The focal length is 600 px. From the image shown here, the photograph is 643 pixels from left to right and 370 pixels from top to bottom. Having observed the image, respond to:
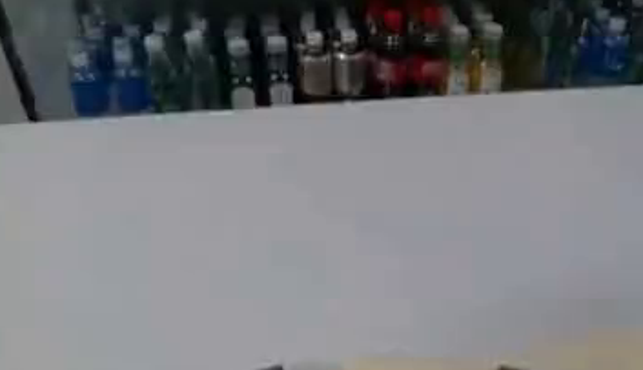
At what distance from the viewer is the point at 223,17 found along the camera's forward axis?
50.64 inches

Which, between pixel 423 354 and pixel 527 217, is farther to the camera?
pixel 527 217

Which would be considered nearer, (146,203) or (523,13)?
(146,203)

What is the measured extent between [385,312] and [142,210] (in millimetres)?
152

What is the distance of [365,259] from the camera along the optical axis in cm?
29.2

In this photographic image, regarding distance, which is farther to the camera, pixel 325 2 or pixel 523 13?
pixel 325 2

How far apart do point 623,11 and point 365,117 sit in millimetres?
1090

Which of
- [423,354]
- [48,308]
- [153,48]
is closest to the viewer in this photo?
[423,354]

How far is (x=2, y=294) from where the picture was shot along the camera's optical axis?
283 millimetres

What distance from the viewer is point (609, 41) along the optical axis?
121.5 centimetres

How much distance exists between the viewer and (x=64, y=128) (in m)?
0.420

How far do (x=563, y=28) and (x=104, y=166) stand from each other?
0.975 m

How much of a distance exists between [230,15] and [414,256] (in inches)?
43.43

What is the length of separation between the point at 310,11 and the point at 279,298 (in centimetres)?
108.7

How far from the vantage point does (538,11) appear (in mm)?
1124

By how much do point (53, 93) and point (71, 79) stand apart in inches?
1.70

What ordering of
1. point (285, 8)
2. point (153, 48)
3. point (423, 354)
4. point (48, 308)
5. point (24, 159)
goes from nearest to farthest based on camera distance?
point (423, 354) → point (48, 308) → point (24, 159) → point (153, 48) → point (285, 8)

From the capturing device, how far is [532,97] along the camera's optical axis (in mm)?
433

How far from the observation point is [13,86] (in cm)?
179.1

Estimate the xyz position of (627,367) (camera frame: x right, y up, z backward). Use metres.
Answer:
(0.123, -0.073, -0.229)

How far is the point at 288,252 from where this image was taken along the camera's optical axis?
300 mm

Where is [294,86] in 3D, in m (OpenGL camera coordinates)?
(-0.052, 0.195, -1.233)

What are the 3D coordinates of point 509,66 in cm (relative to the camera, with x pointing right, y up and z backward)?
(39.2, 24.5, -125.1)
